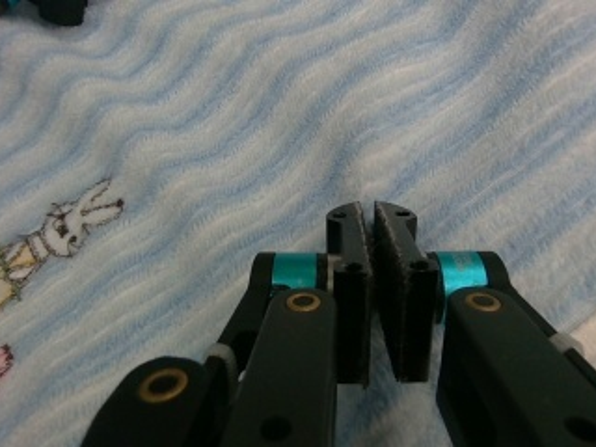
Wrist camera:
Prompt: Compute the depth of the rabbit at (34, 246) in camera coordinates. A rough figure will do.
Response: 15 centimeters

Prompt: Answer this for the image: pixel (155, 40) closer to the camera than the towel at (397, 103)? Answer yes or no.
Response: no

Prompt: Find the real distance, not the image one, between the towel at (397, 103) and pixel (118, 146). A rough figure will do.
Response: 11 centimeters

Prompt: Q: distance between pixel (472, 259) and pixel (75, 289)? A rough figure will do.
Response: 13 centimeters

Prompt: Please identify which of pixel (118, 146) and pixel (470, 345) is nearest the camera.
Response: pixel (470, 345)

